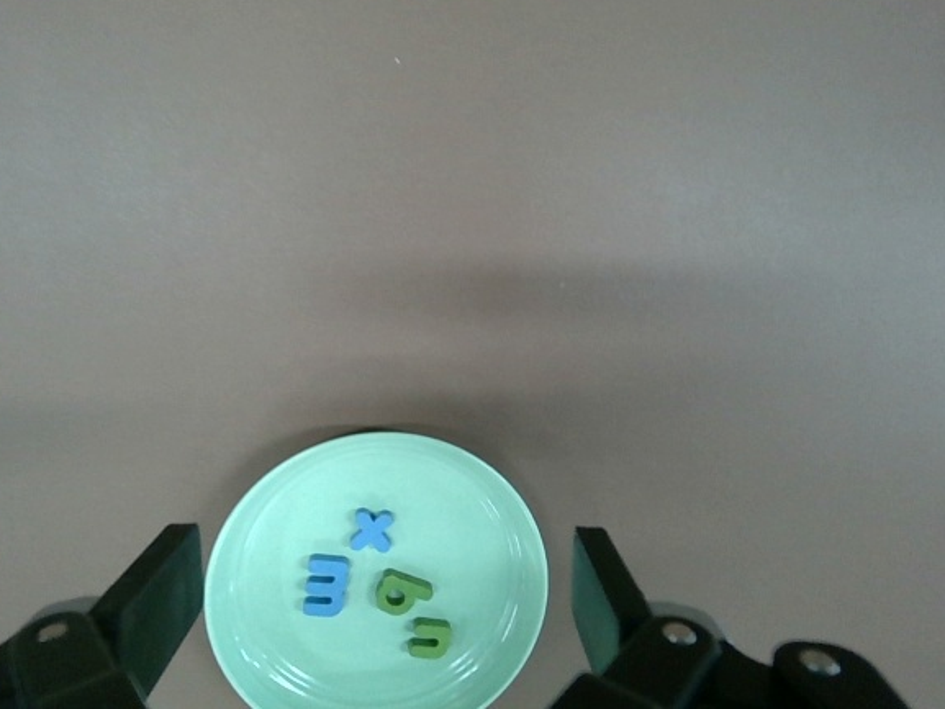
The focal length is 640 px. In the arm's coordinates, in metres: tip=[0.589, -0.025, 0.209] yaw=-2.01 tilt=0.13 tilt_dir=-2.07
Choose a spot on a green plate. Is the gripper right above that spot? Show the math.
Green plate: at (249, 580)
Spot straight below the gripper: (363, 393)
Offset right in the picture ≈ -0.071 m
Offset up in the picture ≈ -0.111 m
Picture right, in the arm's axes = (cos(yaw), sin(yaw)) = (cos(-2.01), sin(-2.01)) = (-0.425, -0.905)
Picture up, in the arm's axes = (-sin(yaw), cos(yaw)) = (0.905, -0.425)
Move = offset right × picture right + offset up × picture up = -0.071 × (-0.425, -0.905) + (-0.111) × (0.905, -0.425) = (-0.070, 0.111) m
Goal = tip + move = (0.589, -0.025) + (-0.070, 0.111) = (0.519, 0.086) m
Distance to move = √((-0.070)² + 0.111²) = 0.131 m
Lined up (within 0.02 m)? 0.131 ≥ 0.02, so no
